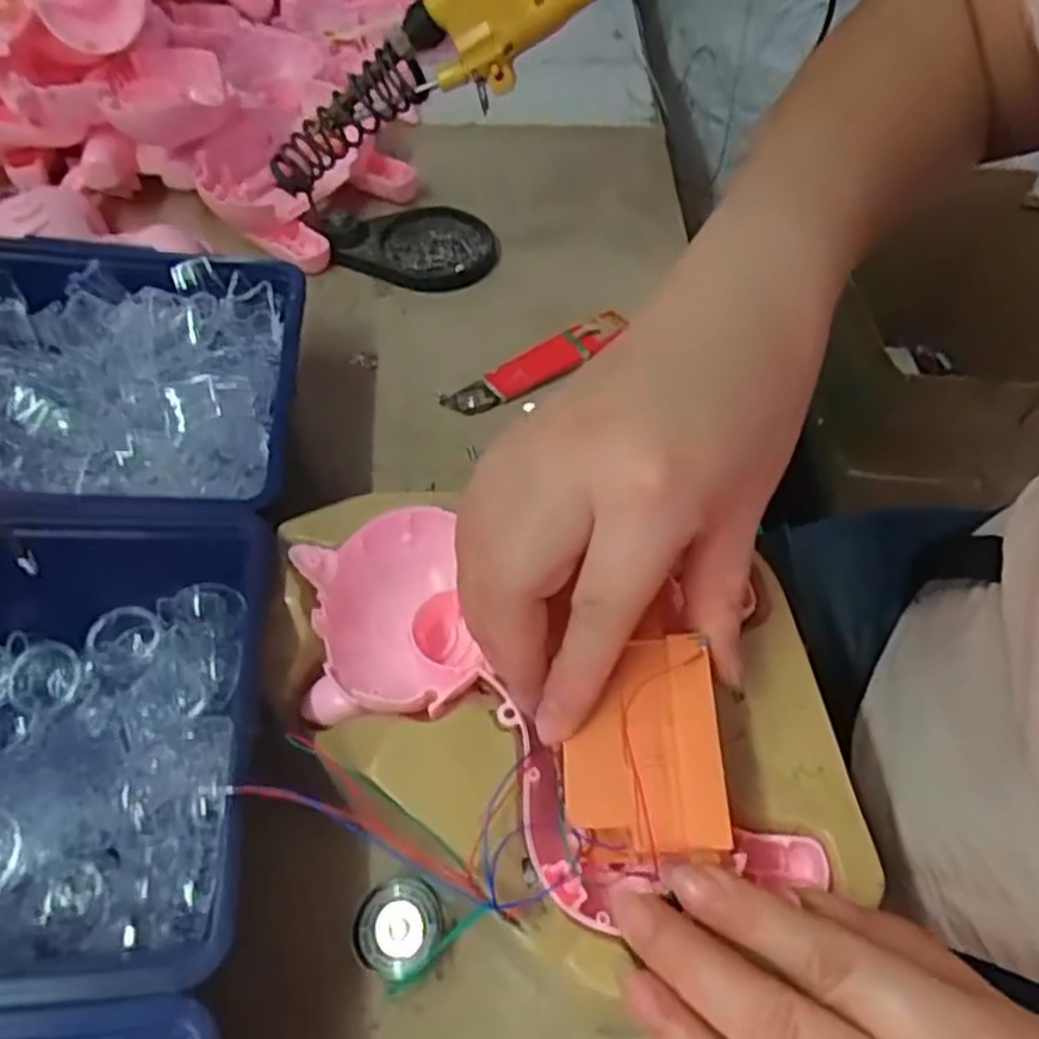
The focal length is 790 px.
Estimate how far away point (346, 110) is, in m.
0.384
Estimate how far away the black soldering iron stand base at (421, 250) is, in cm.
44.1
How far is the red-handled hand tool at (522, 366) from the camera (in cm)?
39.2
